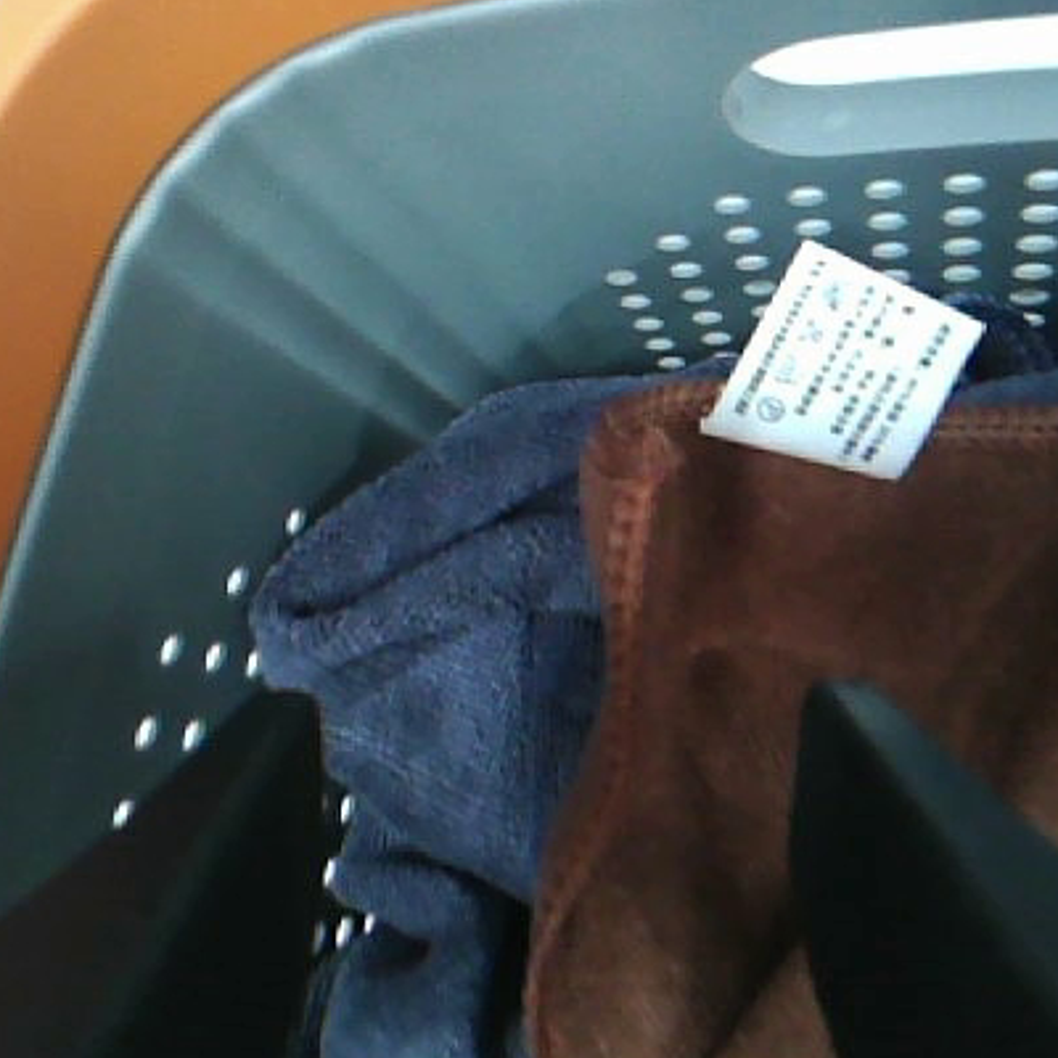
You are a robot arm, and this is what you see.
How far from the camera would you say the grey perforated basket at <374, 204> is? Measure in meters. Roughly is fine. ~0.17m
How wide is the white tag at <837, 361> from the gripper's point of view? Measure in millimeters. ~28mm
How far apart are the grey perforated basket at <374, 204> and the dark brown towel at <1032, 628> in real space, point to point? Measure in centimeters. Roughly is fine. ~10cm
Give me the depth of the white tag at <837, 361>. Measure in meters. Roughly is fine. ~0.18m
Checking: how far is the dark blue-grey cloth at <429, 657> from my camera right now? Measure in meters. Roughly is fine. ~0.19m
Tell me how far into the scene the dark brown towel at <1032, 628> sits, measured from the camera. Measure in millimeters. ~178mm
